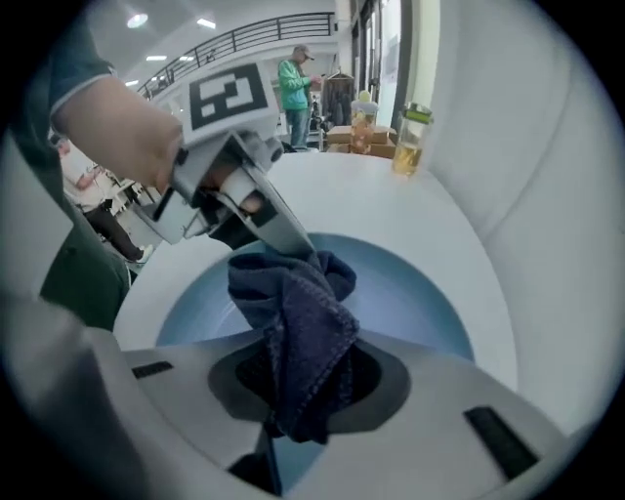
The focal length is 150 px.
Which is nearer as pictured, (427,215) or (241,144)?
(241,144)

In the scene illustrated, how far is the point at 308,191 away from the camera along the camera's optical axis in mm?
279

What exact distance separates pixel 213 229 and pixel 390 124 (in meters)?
1.62

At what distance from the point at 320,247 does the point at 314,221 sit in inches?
3.46

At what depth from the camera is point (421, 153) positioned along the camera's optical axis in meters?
0.28

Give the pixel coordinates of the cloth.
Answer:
(298, 333)

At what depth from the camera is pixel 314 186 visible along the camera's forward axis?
0.959ft

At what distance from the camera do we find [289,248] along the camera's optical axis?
0.12 meters

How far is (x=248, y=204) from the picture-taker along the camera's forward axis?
101mm

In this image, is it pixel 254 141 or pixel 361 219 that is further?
pixel 361 219

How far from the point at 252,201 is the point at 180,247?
225 millimetres

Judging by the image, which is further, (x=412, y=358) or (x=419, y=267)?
(x=419, y=267)

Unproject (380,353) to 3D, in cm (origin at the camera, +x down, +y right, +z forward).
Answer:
(5.3, 3.3, 6.3)

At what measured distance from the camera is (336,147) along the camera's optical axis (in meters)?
0.55

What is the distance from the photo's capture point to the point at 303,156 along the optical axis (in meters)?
0.41

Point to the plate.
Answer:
(415, 292)

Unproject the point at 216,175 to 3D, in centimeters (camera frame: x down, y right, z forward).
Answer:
(-5.3, -7.0, 8.6)

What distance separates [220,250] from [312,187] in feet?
0.68

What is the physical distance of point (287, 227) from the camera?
0.365 feet
